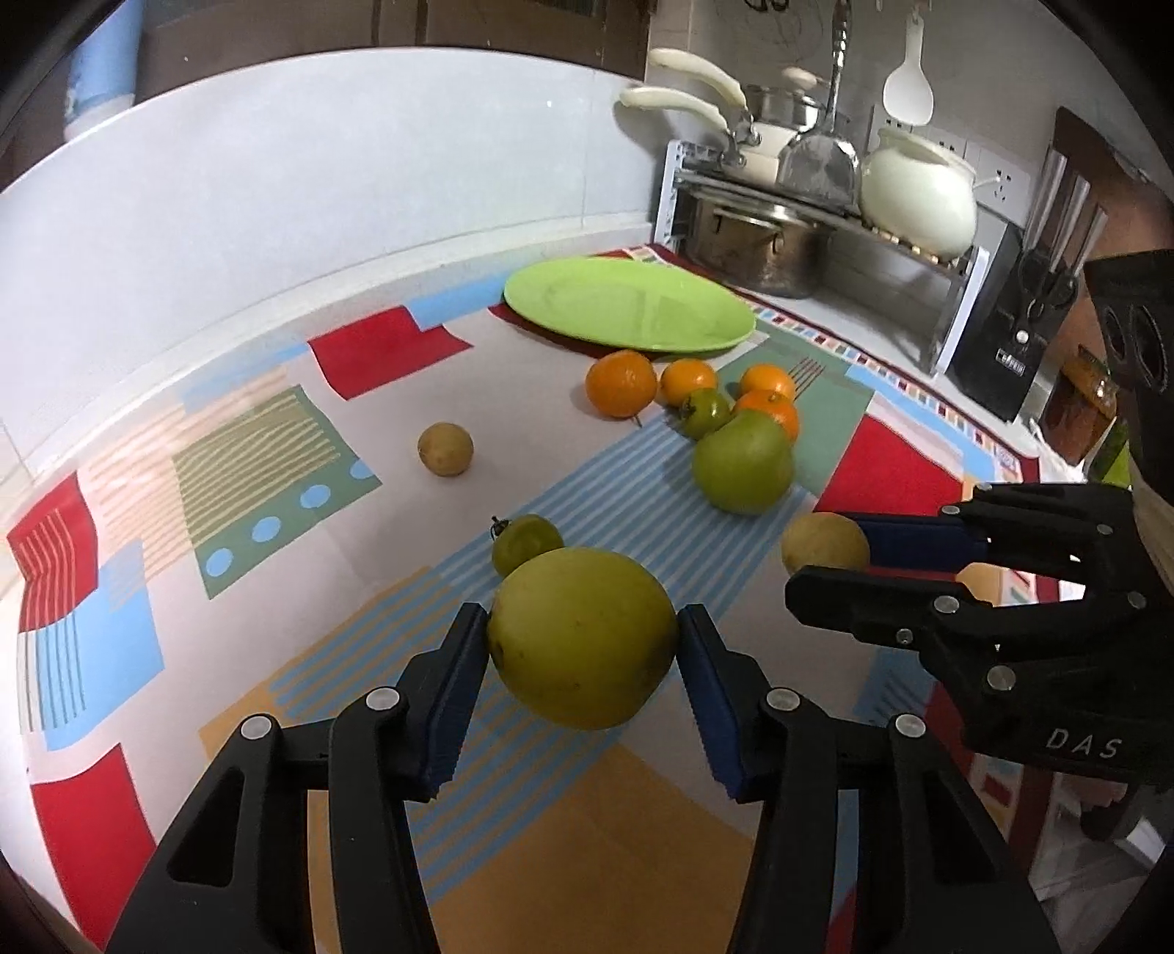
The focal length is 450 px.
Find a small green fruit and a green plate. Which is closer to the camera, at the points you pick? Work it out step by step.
Small green fruit: pixel (519, 538), depth: about 16.5 cm
Green plate: pixel (621, 303), depth: about 38.4 cm
Depths: 16.5 < 38.4
Closer to the camera: small green fruit
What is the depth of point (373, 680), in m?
0.141
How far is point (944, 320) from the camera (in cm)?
43.9
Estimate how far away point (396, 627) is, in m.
0.159
